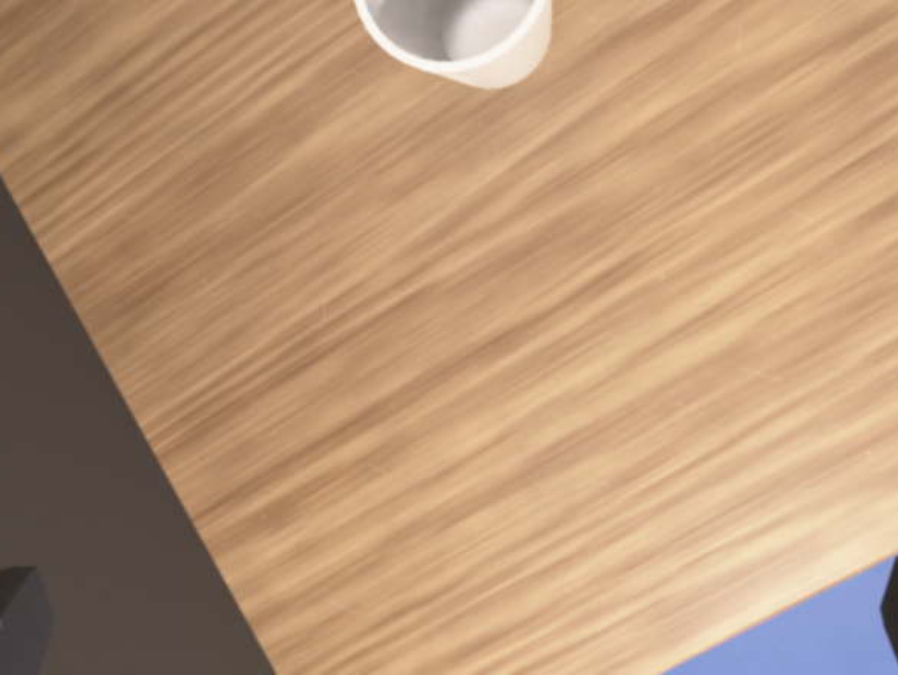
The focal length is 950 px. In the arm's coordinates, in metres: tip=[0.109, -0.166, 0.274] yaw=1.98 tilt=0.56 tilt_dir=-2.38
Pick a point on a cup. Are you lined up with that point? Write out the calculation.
Cup: at (458, 3)
Spot straight below the gripper: (622, 350)
Gap right in the picture ≈ -0.063 m
Gap up in the picture ≈ 0.139 m
Picture right, in the arm's axes = (cos(yaw), sin(yaw)) = (cos(1.98), sin(1.98)) = (-0.398, 0.917)
Picture up, in the arm's axes = (-sin(yaw), cos(yaw)) = (-0.917, -0.398)
Move = gap right * picture right + gap up * picture up = -0.063 * (-0.398, 0.917) + 0.139 * (-0.917, -0.398) = (-0.102, -0.113) m
New position = tip + move = (0.109, -0.166) + (-0.102, -0.113) = (0.007, -0.279) m
Distance to move = sqrt((-0.102)^2 + (-0.113)^2) = 0.152 m
Lined up (within 0.02 m)? 0.152 >= 0.02, so no
